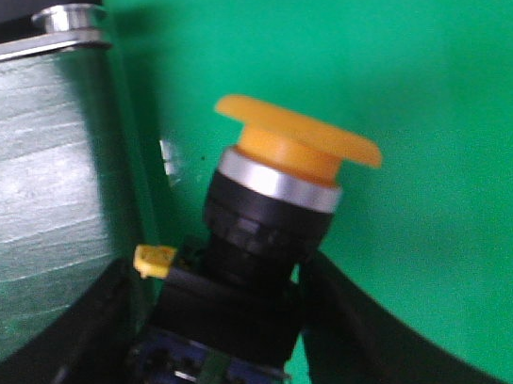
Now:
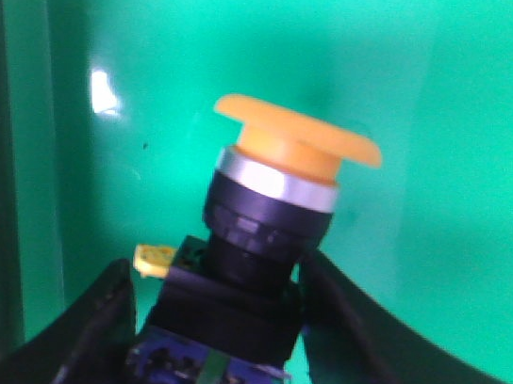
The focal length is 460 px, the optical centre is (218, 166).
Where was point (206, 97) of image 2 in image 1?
hidden
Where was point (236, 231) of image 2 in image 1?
moved
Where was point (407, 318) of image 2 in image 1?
[423, 246]
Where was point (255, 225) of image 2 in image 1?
moved
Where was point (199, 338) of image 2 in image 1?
moved
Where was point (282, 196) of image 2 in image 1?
moved
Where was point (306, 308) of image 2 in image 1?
on the gripper
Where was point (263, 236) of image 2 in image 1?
moved
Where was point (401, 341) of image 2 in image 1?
on the gripper
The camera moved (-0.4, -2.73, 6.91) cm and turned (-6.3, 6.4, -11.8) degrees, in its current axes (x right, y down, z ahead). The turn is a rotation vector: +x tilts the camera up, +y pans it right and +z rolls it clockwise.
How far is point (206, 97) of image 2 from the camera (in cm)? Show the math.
Same point in image 1: hidden, so can't triangulate
Estimated depth ≈ 15.9 cm
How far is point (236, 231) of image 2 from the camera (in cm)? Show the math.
Same point in image 1: it moved, so can't triangulate
Estimated depth ≈ 9.9 cm
